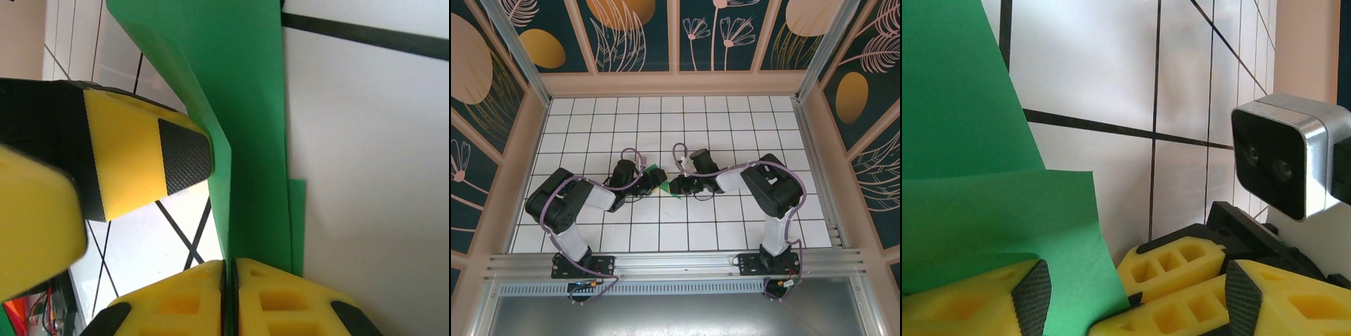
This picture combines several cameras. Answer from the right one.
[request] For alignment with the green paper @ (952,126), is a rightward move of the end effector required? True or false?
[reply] False
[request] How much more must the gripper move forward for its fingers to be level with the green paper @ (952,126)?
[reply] Roughly 0.6 cm
